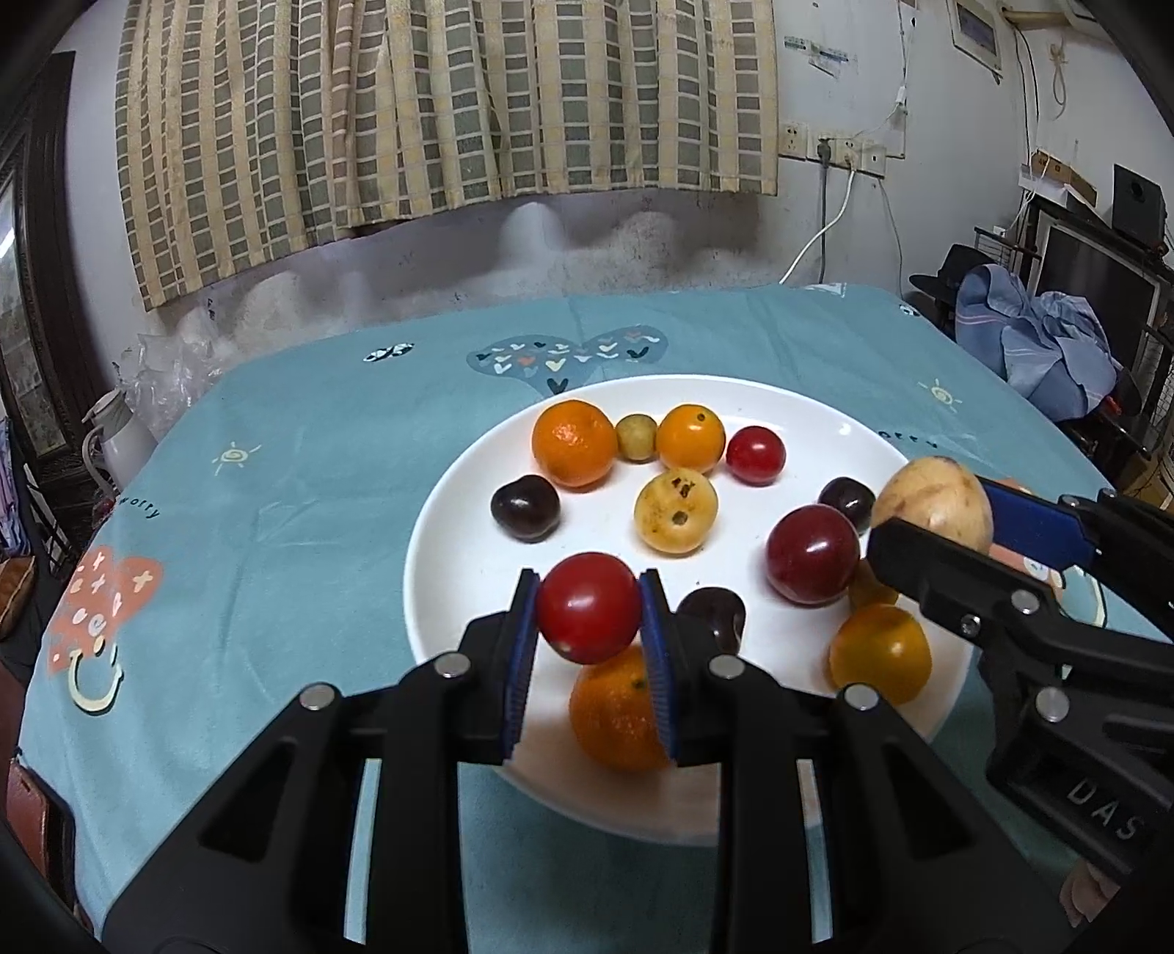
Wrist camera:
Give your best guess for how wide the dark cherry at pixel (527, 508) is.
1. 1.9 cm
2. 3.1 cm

2

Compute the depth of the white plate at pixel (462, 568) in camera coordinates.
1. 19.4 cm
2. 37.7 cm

1

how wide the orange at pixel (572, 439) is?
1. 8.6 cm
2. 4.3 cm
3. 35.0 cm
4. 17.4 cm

2

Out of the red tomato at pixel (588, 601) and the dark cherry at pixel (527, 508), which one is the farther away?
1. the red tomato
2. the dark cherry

2

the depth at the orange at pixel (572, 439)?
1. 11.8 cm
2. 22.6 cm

2

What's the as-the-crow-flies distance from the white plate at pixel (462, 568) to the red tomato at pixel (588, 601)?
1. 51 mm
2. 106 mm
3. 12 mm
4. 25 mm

2

